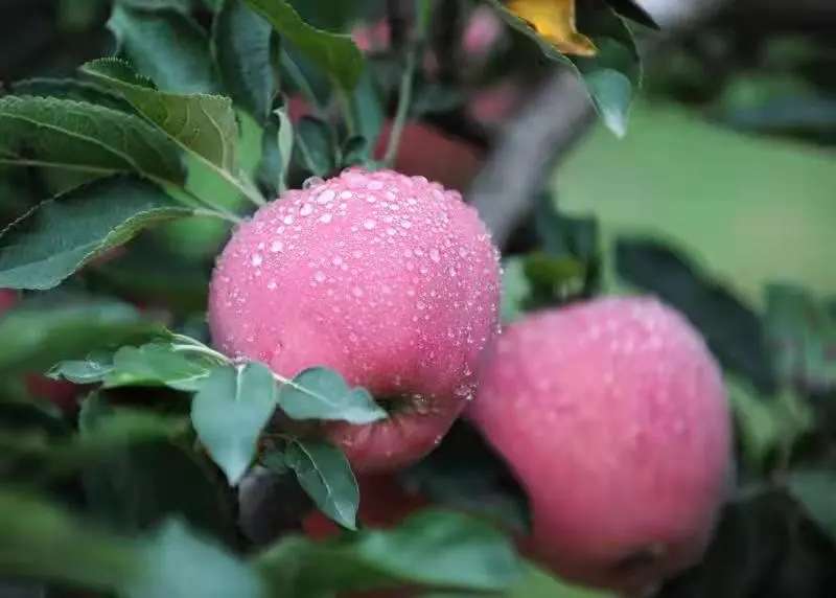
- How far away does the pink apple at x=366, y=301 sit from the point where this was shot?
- Close to 55.4cm.
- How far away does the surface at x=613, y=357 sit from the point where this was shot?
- Close to 72.0cm.
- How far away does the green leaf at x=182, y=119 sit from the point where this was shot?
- Close to 57.4cm.
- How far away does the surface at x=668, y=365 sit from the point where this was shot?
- Close to 72.1cm.
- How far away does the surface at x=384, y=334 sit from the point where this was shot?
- Close to 55.3cm.
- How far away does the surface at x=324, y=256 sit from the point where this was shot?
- Close to 56.0cm.
